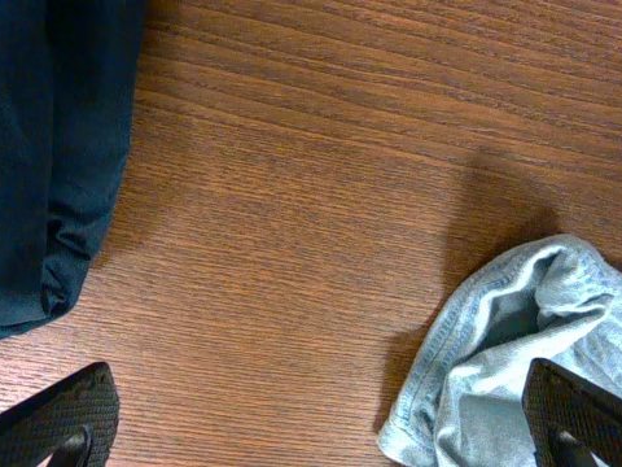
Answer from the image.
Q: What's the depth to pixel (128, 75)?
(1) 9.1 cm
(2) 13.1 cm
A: 2
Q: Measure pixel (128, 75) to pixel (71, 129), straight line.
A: 2.4 cm
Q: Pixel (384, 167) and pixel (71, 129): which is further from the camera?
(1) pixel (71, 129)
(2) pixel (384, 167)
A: 2
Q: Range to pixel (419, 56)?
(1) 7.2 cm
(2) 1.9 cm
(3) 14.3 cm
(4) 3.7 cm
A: 3
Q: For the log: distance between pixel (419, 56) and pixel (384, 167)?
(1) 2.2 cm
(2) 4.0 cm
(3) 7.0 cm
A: 2
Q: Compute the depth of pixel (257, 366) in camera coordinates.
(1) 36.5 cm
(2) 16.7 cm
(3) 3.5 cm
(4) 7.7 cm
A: 2
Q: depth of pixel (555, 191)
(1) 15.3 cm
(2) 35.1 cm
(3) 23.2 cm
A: 1
